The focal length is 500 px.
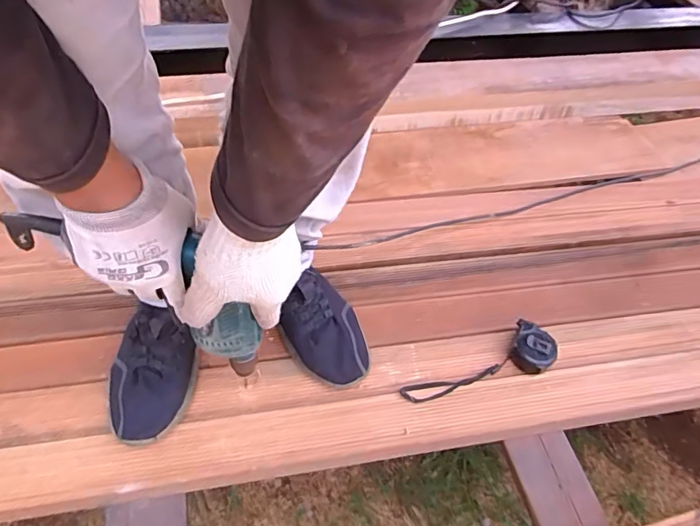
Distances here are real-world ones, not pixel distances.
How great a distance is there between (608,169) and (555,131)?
0.490 ft

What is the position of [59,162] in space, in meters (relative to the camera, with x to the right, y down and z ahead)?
(-0.193, -0.067, 0.332)

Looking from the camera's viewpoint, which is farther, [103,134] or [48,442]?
[48,442]

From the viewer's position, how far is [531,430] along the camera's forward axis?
2.229ft

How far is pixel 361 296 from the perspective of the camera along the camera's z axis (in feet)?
2.554

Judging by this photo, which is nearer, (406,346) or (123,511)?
(123,511)

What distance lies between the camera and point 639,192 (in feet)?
3.391

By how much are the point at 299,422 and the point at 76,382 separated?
293 mm

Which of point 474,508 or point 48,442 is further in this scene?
point 474,508

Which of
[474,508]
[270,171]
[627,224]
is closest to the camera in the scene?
[270,171]

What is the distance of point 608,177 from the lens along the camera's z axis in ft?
3.592

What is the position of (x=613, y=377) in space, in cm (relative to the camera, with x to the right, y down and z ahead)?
(37.5, 16.2, 71.2)

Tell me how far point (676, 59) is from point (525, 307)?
92.9cm

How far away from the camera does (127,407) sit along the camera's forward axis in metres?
0.595

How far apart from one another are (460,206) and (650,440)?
1255mm

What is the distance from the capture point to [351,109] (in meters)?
0.303

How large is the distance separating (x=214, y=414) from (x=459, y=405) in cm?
31.8

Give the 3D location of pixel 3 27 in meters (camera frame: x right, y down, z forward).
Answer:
(-0.189, -0.129, 0.274)

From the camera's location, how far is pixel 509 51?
48.30 inches

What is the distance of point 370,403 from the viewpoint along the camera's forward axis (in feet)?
2.150

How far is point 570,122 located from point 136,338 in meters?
1.054

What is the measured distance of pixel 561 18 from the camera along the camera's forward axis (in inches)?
51.61

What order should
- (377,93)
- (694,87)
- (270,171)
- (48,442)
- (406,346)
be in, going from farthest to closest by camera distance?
(694,87) > (406,346) > (48,442) > (270,171) > (377,93)
